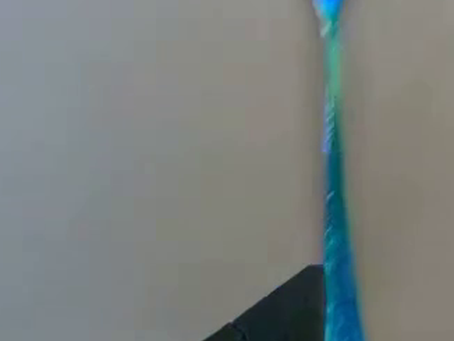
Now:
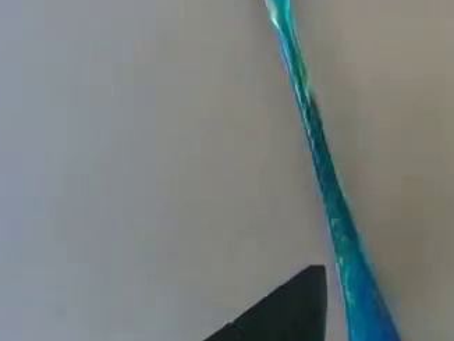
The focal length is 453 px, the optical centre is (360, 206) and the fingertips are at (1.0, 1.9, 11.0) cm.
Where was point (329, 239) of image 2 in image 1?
[321, 242]
